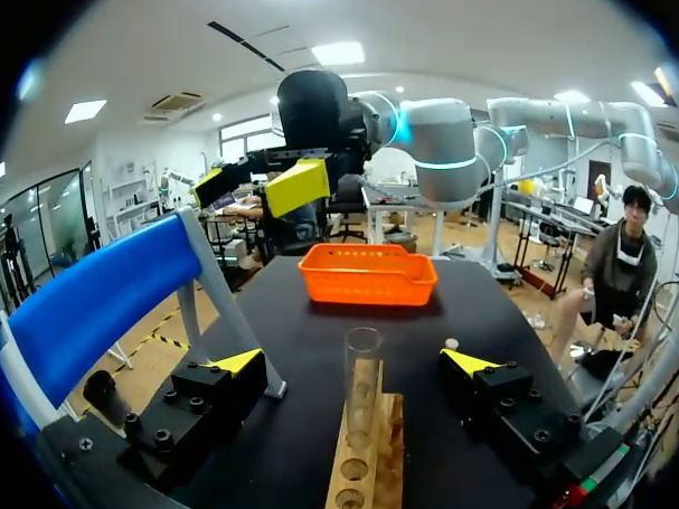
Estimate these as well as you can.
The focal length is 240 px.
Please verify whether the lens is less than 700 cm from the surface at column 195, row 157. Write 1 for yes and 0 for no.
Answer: 1
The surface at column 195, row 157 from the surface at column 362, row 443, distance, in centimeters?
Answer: 634.4 cm
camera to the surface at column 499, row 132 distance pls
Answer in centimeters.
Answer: 37.6 cm
